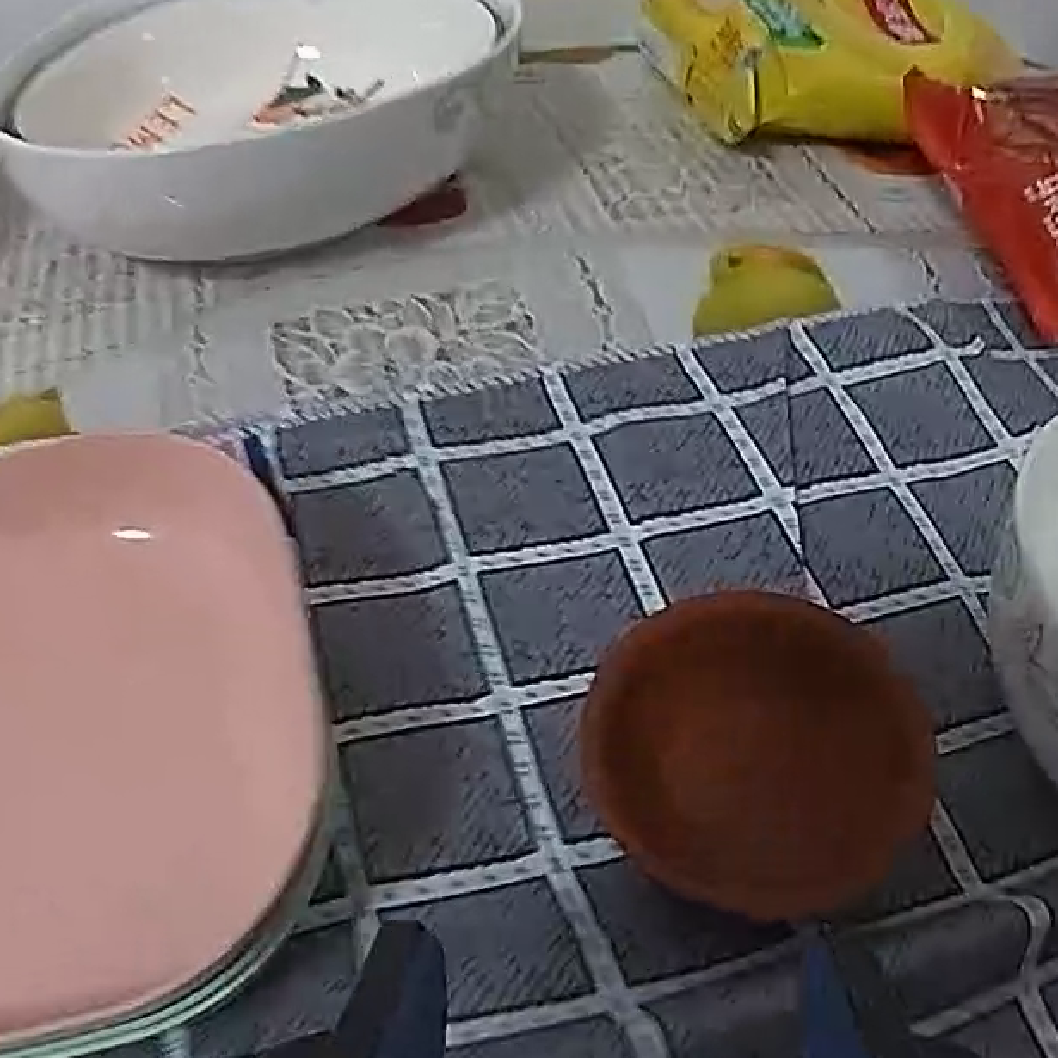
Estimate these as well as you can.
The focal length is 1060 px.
A puck slides from the pink plate @ (7, 721) horizontally toward the left border of the image. Will it go over the image's central vertical line? no
If the pink plate @ (7, 721) were slid sideways to the nearer side edge of the photo, which edge would it reach, right or left? left
